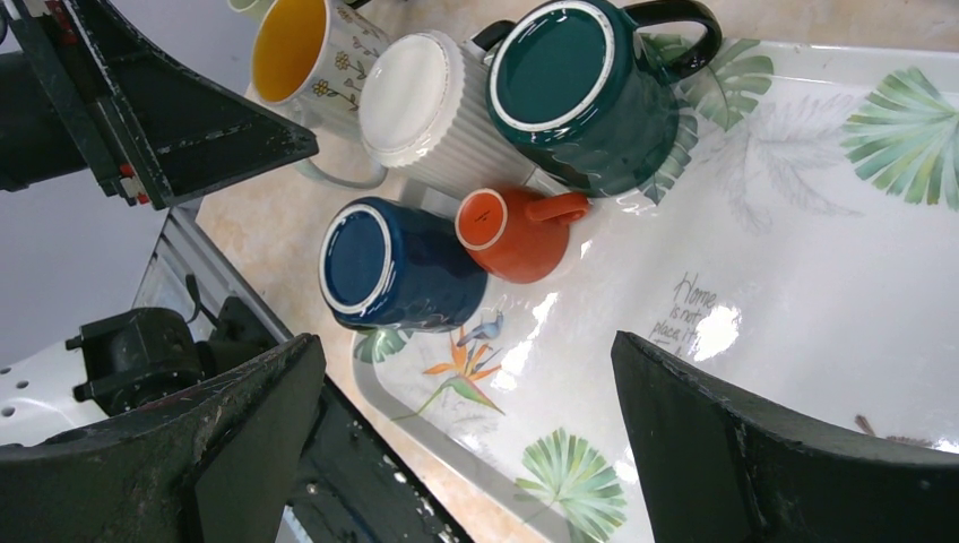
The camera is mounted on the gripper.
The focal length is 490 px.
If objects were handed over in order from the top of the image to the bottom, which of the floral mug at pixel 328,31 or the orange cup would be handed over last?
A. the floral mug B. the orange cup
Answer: B. the orange cup
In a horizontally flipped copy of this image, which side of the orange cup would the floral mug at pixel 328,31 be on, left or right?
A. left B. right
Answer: B. right
